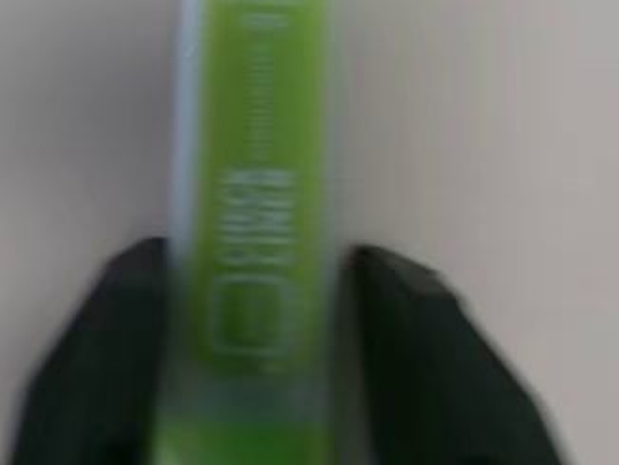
(1) Which object lies further away from the lens, the surface at (75,352) or the surface at (293,57)?
Solution: the surface at (293,57)
(2) distance camera the surface at (441,74)
Solution: approx. 4.9 inches
(3) Give me the range from the camera to the surface at (443,314).
Solution: approx. 3.9 inches
(4) Using depth, how far is the surface at (207,437) from the surface at (219,74)?
Solution: approx. 1.9 inches
